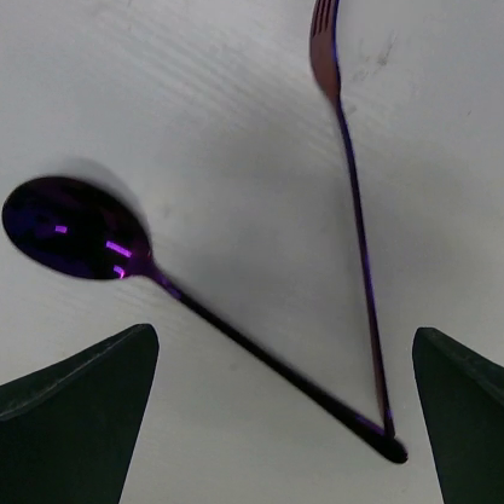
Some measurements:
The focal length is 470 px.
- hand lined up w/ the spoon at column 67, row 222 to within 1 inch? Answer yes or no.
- No
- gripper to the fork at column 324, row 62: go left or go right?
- Right
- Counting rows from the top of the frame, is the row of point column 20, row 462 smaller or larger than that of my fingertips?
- Larger
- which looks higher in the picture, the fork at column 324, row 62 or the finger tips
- The fork at column 324, row 62
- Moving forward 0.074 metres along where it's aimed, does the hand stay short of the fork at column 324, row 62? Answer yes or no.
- Yes
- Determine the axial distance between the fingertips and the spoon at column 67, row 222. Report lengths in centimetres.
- Roughly 4.1 centimetres
